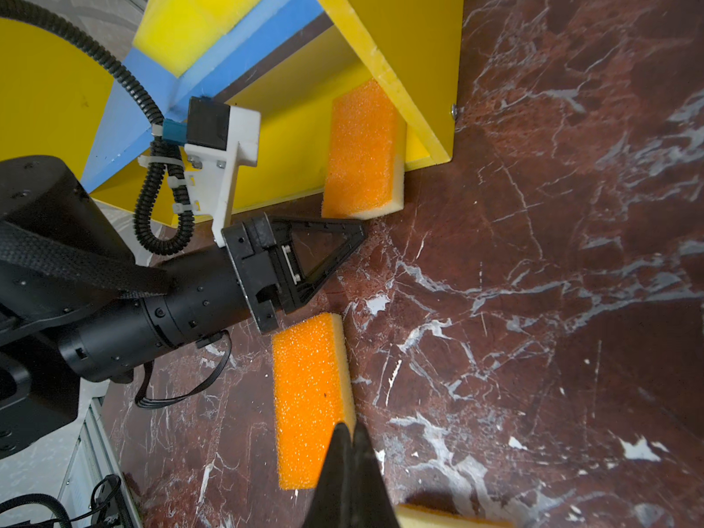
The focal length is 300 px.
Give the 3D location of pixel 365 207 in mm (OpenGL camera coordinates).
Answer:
(10, 41, -232)

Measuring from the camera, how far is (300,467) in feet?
0.723

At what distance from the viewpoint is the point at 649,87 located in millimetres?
166

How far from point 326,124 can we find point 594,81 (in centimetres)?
22.2

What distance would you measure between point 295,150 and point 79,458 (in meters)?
0.690

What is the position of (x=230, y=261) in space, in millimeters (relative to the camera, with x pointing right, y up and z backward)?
(-80, 2, -194)

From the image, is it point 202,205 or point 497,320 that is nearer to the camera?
point 497,320

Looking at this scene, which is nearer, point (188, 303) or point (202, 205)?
point (188, 303)

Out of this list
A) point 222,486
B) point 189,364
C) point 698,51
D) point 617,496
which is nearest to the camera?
point 617,496

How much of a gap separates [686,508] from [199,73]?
32.1 cm

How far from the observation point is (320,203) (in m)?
0.310

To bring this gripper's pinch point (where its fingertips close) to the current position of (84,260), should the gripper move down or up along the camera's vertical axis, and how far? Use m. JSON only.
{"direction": "up", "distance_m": 0.053}

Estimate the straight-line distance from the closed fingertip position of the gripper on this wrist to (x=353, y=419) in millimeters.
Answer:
138

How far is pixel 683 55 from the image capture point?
16.1cm

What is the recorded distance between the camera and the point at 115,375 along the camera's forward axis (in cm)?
18.5

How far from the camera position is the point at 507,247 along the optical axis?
0.189 meters

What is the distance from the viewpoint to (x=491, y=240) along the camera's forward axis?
196 millimetres

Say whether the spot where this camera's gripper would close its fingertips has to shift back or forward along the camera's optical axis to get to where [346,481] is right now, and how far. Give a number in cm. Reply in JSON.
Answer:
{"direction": "back", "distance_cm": 2.5}

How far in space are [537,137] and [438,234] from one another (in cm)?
8.4

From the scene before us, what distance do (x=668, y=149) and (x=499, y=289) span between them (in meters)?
0.103

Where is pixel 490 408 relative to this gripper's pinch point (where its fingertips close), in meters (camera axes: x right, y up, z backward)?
(0.083, -0.027, -0.079)

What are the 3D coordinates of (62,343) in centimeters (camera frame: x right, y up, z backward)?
(-16.4, -4.2, -16.5)

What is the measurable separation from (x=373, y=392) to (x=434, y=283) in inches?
3.45

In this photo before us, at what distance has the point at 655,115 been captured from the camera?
6.37 inches

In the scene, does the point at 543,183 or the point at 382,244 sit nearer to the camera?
the point at 543,183

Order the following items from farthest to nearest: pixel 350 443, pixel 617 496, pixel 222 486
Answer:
1. pixel 222 486
2. pixel 617 496
3. pixel 350 443

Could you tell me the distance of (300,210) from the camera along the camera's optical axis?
327mm
